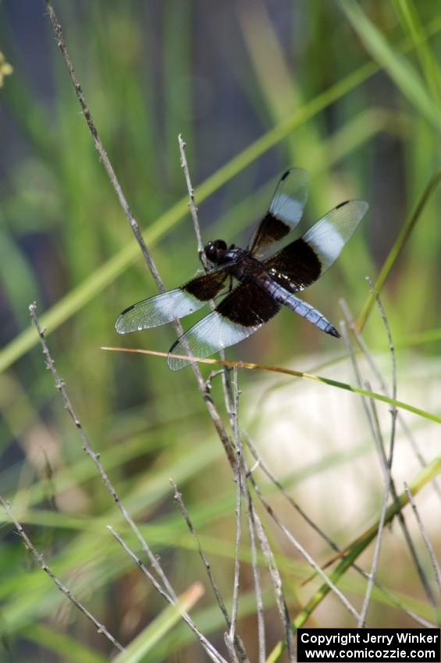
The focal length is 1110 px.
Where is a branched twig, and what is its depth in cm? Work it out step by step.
Location: (386, 469)
Edge pixels: (363, 625), (370, 281)
Span in the image = sqrt((370 - 363)^2 + (625 - 281)^2) = 344 px
Physical span: about 7.9 cm
Distance from the camera = focal length * physical span / span in the image = 1110 * 7.9 / 344 = 25.5 cm
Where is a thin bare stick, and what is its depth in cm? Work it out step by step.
Location: (114, 494)
Edge pixels: (30, 307), (217, 660)
Span in the image = sqrt((217 - 30)^2 + (660 - 307)^2) = 399 px
Physical span: about 9.0 cm
Distance from the camera = focal length * physical span / span in the image = 1110 * 9.0 / 399 = 25.0 cm
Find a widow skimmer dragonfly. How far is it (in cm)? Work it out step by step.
Location: (254, 276)
Edge pixels: (118, 332), (364, 201)
Span in the image = sqrt((364 - 118)^2 + (332 - 201)^2) = 279 px
Physical span: about 8.5 cm
Distance from the camera = focal length * physical span / span in the image = 1110 * 8.5 / 279 = 33.8 cm
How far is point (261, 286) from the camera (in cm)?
34.2
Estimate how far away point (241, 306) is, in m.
0.333
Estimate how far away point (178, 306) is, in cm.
31.5
